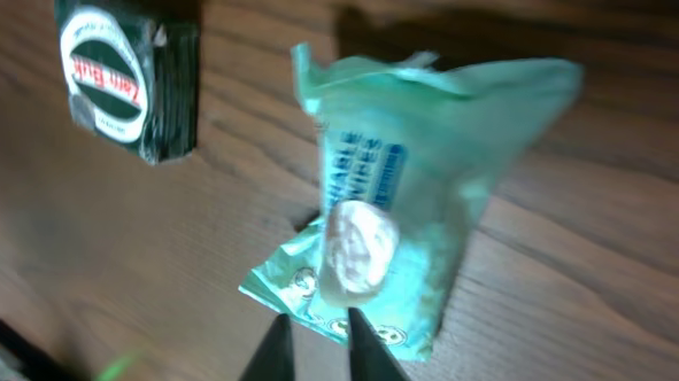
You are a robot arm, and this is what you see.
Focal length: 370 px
1. Should a centred tool travel away from or towards the right side of the frame to grab the small dark green packet located at (129, 47)? Return JSON.
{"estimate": "away from"}
2. If the robot shifts sideways to the camera's left, does it go toward or away from the small dark green packet located at (129, 47)? Return JSON.
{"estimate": "toward"}
3. If you spun the picture half a turn, which of the green Kleenex packet located at (427, 130) or the small dark green packet located at (129, 47) would sit higher in the frame? Return JSON.
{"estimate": "the green Kleenex packet"}
